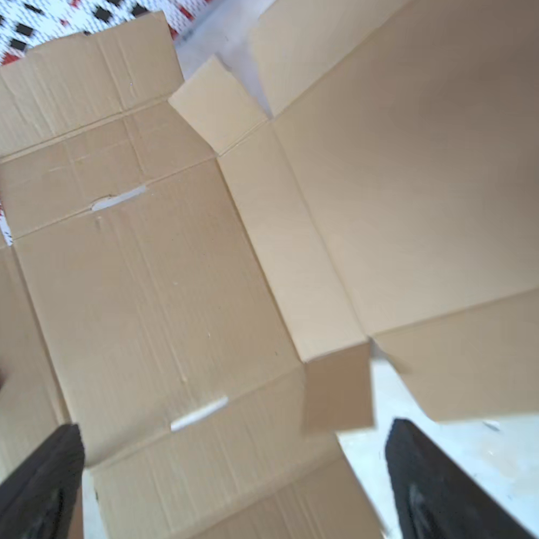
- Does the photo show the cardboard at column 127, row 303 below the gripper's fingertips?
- No.
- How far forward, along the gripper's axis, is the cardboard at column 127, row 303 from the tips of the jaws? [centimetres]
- 13.9cm.
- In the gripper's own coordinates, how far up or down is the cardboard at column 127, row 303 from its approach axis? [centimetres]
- 5.7cm down.
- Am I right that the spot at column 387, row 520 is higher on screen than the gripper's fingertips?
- No.
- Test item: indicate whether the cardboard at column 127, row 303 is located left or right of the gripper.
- Left.
